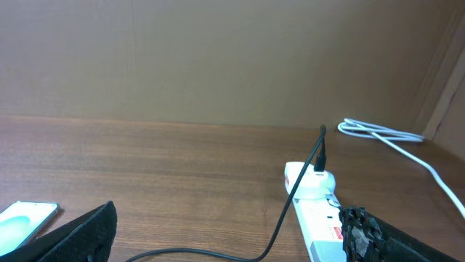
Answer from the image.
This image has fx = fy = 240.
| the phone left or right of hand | Left |
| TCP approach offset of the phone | 162 millimetres |
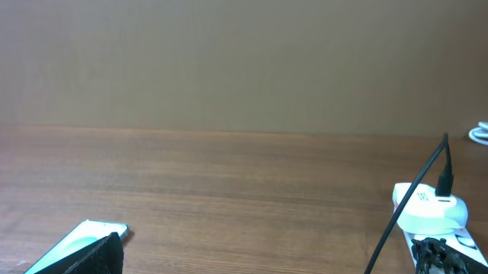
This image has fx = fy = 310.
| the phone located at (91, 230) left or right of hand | Left |
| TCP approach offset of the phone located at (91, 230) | 219 millimetres |
